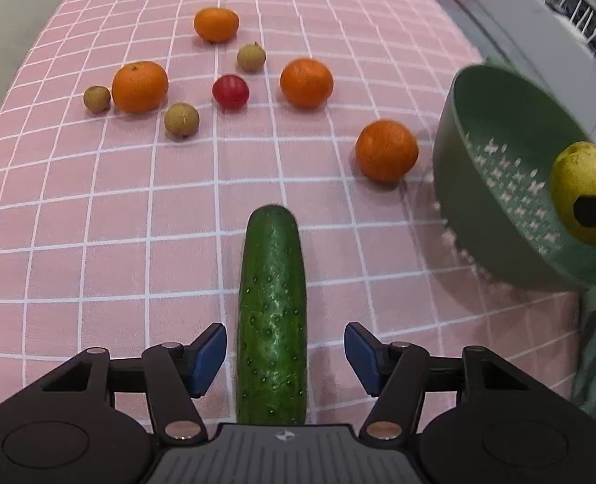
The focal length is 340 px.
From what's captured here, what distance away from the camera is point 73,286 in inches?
7.23

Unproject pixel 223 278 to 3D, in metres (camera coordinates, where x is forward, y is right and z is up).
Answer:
(0.203, -0.045, -0.022)

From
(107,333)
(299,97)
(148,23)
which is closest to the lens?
(107,333)

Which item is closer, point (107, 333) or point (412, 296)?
point (107, 333)

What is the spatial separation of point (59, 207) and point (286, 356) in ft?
0.628

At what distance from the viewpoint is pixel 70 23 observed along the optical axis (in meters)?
0.290

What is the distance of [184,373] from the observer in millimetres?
92

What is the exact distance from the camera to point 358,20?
348 mm

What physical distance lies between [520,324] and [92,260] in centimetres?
31.7

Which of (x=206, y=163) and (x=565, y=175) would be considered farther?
(x=206, y=163)

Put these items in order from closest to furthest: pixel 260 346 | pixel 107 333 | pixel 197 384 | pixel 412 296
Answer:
1. pixel 197 384
2. pixel 260 346
3. pixel 107 333
4. pixel 412 296

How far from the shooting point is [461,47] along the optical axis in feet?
1.223

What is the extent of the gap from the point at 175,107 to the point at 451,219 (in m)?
0.211

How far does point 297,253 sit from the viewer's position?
0.174 metres

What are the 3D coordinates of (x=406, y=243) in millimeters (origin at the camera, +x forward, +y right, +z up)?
(235, 76, -1)

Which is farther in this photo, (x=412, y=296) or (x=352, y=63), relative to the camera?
(x=352, y=63)

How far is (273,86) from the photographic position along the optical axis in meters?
0.274

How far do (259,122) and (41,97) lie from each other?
0.723 ft

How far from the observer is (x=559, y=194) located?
164 mm

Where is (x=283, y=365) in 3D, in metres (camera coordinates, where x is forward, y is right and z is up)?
(0.139, -0.006, -0.052)

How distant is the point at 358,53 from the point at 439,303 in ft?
0.849

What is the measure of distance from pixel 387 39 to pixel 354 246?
274 mm

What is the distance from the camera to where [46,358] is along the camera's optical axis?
16.2 centimetres
